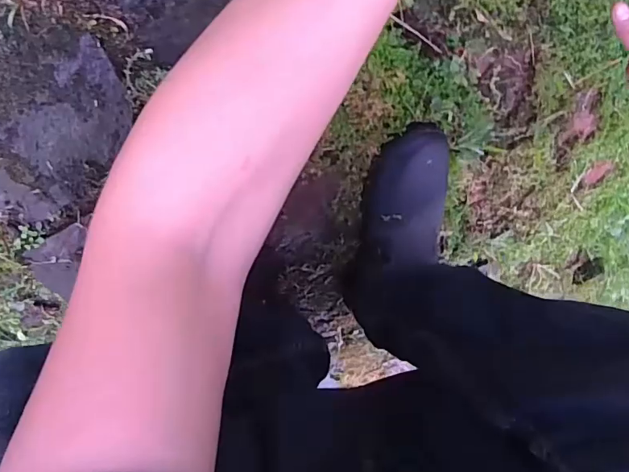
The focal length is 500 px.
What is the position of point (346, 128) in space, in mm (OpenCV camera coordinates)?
(29, -98, 444)

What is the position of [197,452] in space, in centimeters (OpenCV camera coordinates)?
(-4.1, 7.5, 15.8)

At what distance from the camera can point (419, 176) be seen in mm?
468

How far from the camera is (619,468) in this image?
0.562ft

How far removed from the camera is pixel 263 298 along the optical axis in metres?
0.512

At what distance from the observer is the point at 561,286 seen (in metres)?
0.853

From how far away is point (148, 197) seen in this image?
17.9cm

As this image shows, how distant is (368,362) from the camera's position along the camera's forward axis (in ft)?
2.500

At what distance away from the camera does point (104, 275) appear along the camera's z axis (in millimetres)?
172

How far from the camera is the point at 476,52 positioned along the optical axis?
1.485 ft

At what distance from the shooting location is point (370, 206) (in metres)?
0.491

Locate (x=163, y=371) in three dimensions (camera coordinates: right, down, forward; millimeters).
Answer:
(-50, 45, 156)
